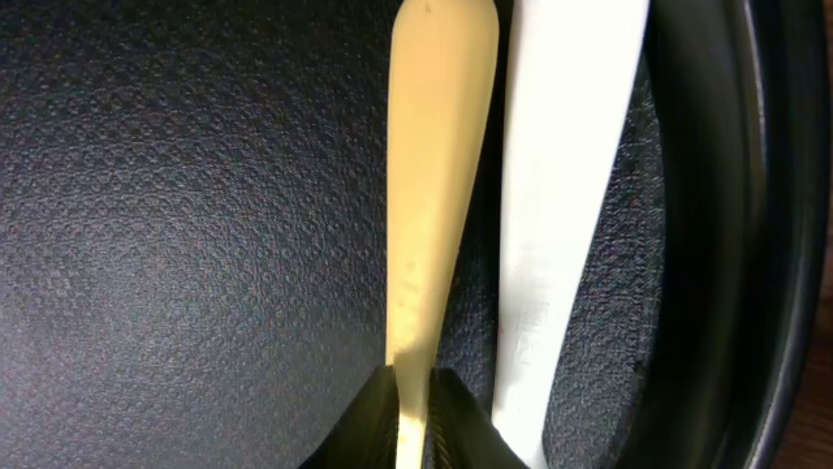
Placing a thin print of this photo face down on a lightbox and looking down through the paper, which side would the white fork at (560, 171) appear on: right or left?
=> Left
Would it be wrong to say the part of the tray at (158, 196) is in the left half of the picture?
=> No
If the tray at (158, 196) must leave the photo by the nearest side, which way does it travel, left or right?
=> Left
